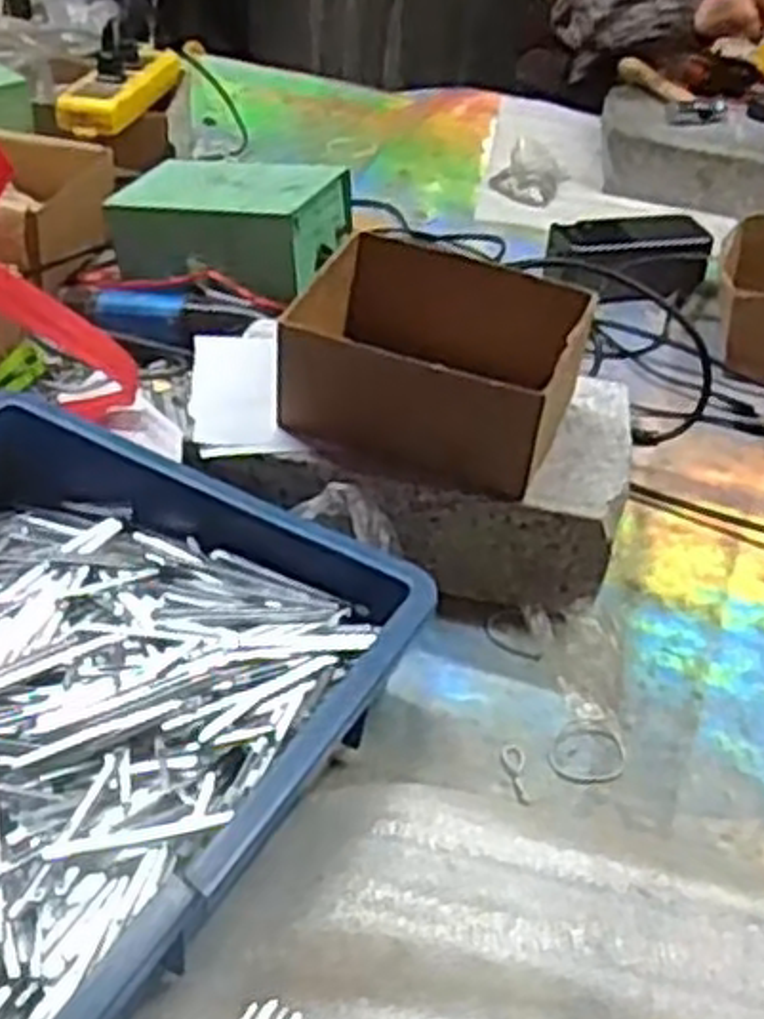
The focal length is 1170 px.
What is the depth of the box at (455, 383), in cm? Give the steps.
Opposite edges: (277, 321), (572, 400)
True span ≈ 17.3 cm
Span in the image = √((572 - 277)² + (400 - 321)²) = 305 px
Depth = focal length × true span / span in the image = 1170 × 17.3 / 305 = 66.4 cm
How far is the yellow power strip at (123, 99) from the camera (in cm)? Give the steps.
Opposite edges: (60, 130), (178, 56)
True span ≈ 12.3 cm
Span in the image = √((178 - 60)² + (130 - 56)²) = 139 px
Depth = focal length × true span / span in the image = 1170 × 12.3 / 139 = 103.5 cm
